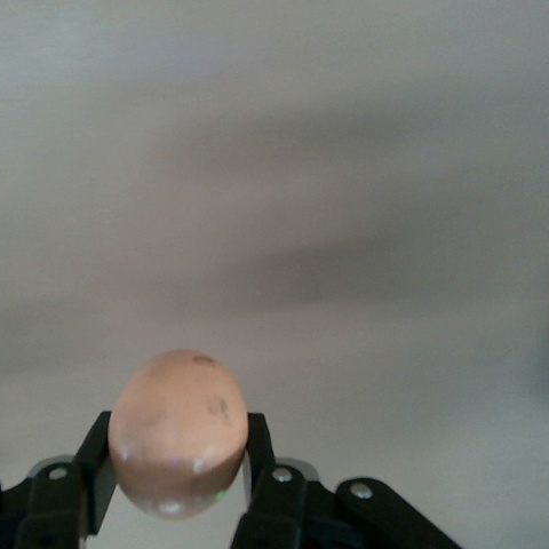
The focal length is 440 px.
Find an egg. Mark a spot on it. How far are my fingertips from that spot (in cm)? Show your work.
Where the fingertips would meet: pixel (183, 437), depth ≈ 16.4 cm
Egg: pixel (177, 432), depth ≈ 12.6 cm
Ahead = object depth - fingertip depth = 12.6 - 16.4 = -3.8 cm
Right of the fingertips ≈ 0.1 cm
Down from the fingertips ≈ -1.5 cm
Distance = √(ahead² + right² + down²) = √((-3.8)² + 0.1² + (-1.5)²) = 4.1 cm
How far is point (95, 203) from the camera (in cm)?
27.7
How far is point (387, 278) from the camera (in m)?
0.305
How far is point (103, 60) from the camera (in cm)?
24.4
